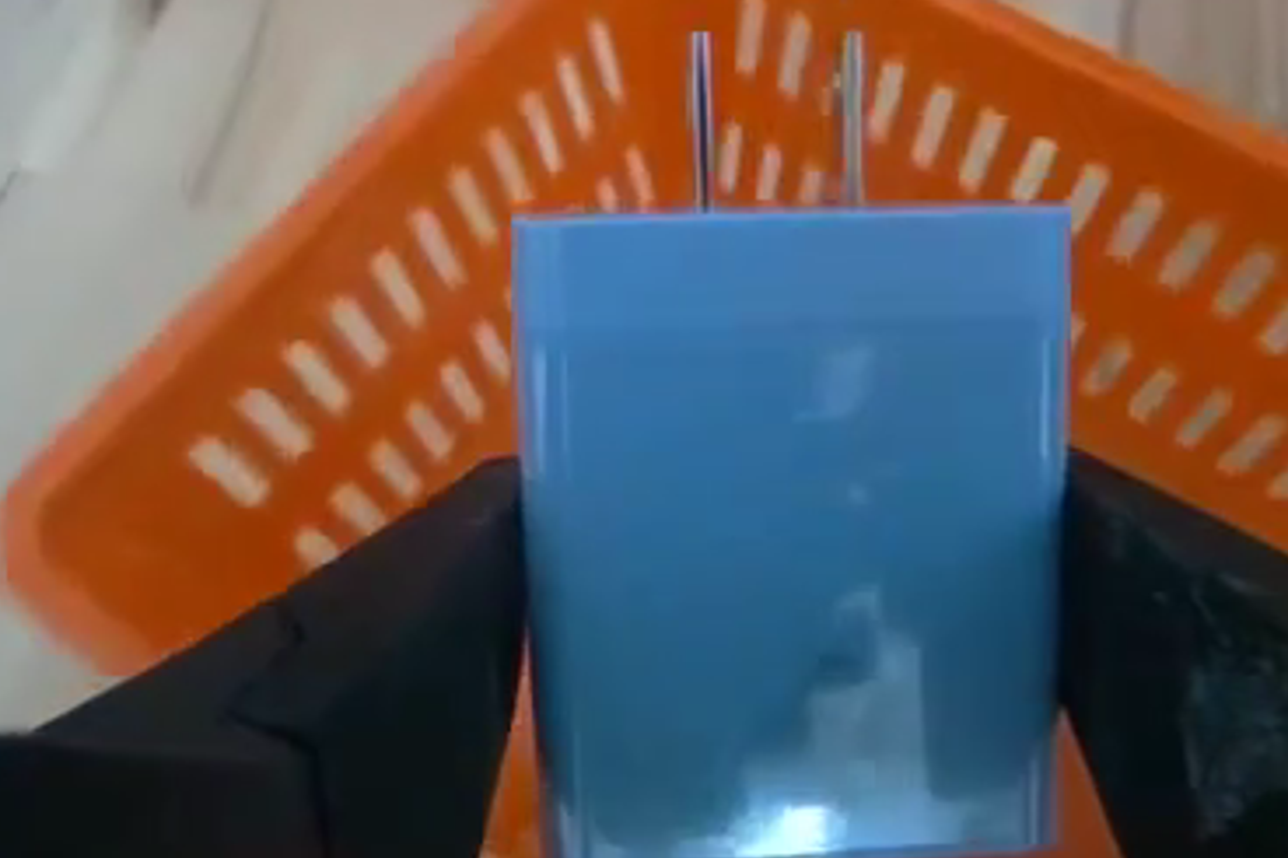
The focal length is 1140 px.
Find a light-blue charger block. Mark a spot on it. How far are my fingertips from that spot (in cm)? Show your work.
Where the fingertips would meet: at (792, 507), depth ≈ 11.0 cm
Light-blue charger block: at (792, 548), depth ≈ 9.2 cm
Ahead = object depth − fingertip depth = 9.2 − 11.0 = -1.8 cm
Right of the fingertips ≈ -0.2 cm
Down from the fingertips ≈ 0.0 cm
Total distance = √(ahead² + right² + down²) = √((-1.8)² + (-0.2)² + 0.0²) = 1.8 cm
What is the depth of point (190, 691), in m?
0.062
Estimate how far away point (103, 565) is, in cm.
11.0
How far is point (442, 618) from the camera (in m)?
0.076
